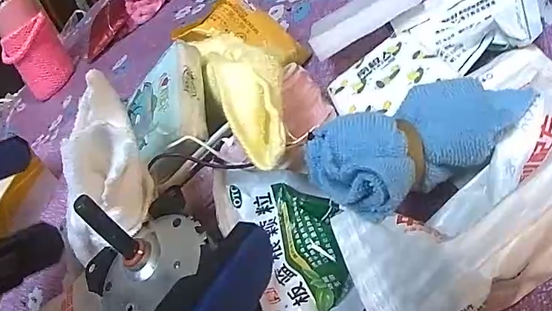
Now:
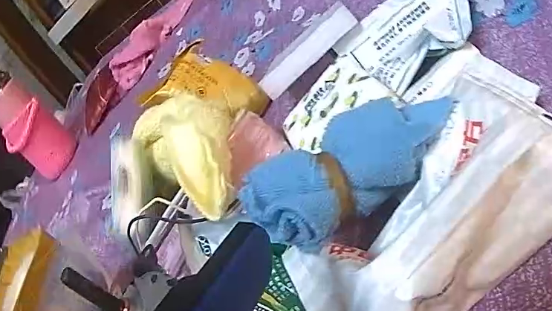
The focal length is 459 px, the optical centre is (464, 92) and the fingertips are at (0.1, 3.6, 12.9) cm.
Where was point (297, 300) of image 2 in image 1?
[338, 268]
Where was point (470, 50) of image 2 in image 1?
[534, 51]
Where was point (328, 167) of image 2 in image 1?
[408, 136]
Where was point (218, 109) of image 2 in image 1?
[274, 57]
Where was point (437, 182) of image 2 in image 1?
[508, 169]
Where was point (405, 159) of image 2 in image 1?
[482, 142]
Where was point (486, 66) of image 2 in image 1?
out of view
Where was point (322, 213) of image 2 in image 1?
[399, 181]
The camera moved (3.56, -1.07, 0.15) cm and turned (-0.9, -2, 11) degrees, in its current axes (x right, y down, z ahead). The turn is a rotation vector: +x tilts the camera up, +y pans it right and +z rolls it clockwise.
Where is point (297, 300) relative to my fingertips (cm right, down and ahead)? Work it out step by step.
In image 1: (338, 268)
Lens distortion: too large to triangulate
Estimated depth ≈ 15.6 cm
Right of the camera ≈ -6.5 cm
Down from the camera ≈ 8.1 cm
Offset = (right, down, depth) - fingertips = (-6.5, 8.1, 15.6) - (0.1, 3.6, 12.9) = (-6.6, 4.5, 2.7) cm
Would closing now pinch that exact spot? no
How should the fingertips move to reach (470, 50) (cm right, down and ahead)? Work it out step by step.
In image 1: (534, 51)
Lens distortion: small
Corrected for the turn = (534, 51) rotated by (0.9, 2, -11) degrees = (541, 29)
Disparity in x = 541 - 470 = 71 px
Pixels from centre = 541 - 464 = 77 px
Depth = (focal length · move right - pixels from centre · move ahead) / disparity = (459 · 3.56 - 77 · 0.15) / 71 = (1634.04 - 11.55) / 71 = 1622.49 / 71 = 22.9 cm
Right of the camera = (x - centre x) · depth / focal length = (470 - 464) · 22.9 / 459 = 0.3 cm
Down from the camera = (y - centre y) · depth / focal length = (50 - 92) · 22.9 / 459 = -2.1 cm
Offset = (right, down, depth) - fingertips = (0.3, -2.1, 22.9) - (0.1, 3.6, 12.9) = (0.2, -5.7, 10.0) cm
Would closing now pinch that exact spot? no
